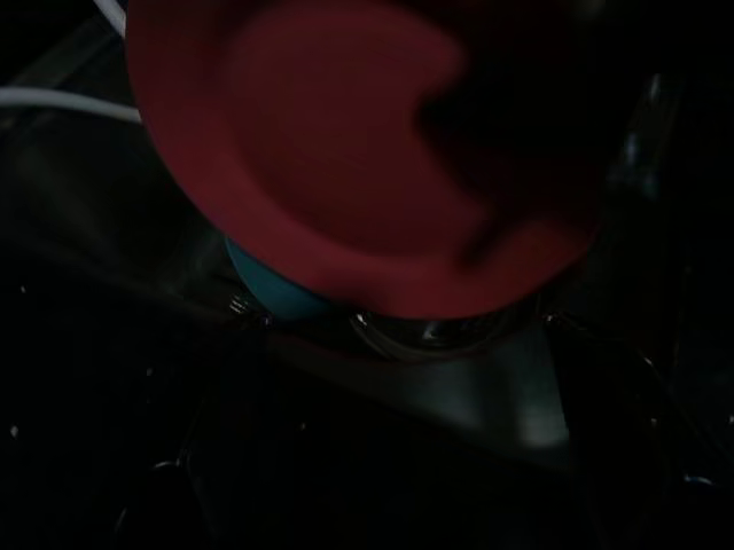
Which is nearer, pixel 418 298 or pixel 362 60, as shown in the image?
pixel 362 60

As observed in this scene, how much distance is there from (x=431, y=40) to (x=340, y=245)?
0.123 m

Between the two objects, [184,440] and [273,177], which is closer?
[184,440]

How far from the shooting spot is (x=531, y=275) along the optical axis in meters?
0.210

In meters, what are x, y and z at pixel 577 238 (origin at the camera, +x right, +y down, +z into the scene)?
(0.085, -0.014, 0.191)

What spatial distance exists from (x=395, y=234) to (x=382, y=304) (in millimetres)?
48

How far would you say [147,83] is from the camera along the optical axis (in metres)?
0.205

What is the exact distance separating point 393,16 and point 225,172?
12.3 cm

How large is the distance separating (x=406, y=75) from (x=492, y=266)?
0.098 metres

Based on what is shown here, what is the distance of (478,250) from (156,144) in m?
0.164

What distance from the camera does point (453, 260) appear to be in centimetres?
23.2

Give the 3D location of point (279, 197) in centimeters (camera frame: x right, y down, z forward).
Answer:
(-4.9, -4.0, 24.4)

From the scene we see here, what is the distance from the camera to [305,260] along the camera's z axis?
0.266 metres

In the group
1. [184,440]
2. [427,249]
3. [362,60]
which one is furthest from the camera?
[427,249]

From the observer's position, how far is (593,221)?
184 millimetres

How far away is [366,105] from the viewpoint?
0.185 meters

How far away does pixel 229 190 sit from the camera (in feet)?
0.804

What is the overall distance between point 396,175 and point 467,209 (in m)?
0.035

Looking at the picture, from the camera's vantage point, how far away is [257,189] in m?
0.244

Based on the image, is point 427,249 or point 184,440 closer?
point 184,440

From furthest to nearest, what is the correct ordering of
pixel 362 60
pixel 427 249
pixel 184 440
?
pixel 427 249, pixel 362 60, pixel 184 440

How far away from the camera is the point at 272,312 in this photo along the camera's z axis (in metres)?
0.307

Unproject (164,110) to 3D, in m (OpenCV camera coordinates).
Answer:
(-0.096, -0.075, 0.212)
